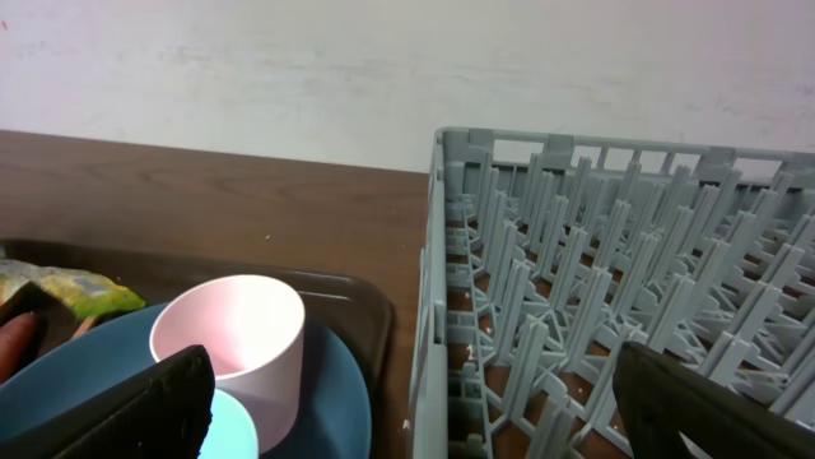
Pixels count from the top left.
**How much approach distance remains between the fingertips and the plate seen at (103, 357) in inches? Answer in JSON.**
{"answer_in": 4.8}

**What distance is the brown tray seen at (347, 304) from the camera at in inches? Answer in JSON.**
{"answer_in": 14.1}

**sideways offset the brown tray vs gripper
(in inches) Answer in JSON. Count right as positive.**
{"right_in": -2.0}

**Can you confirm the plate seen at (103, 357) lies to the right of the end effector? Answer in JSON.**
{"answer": false}

